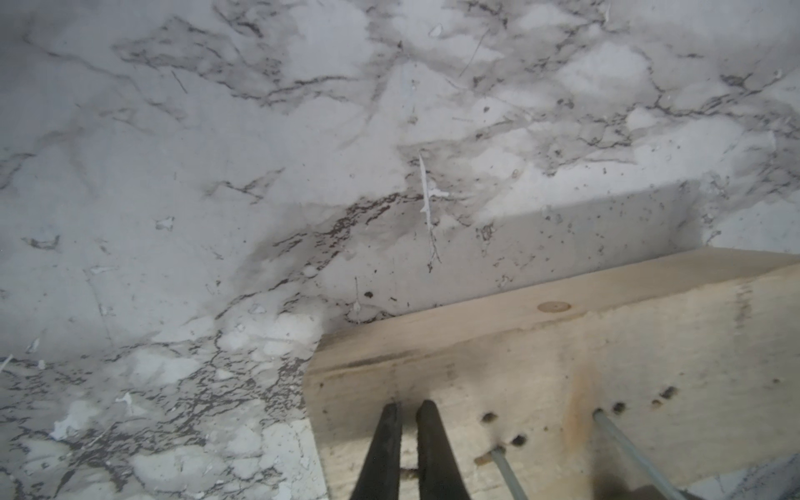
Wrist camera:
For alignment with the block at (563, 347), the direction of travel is right.
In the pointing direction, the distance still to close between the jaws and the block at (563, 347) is 0.6 cm.
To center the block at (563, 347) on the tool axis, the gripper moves 5.1 cm right and 2.2 cm up.
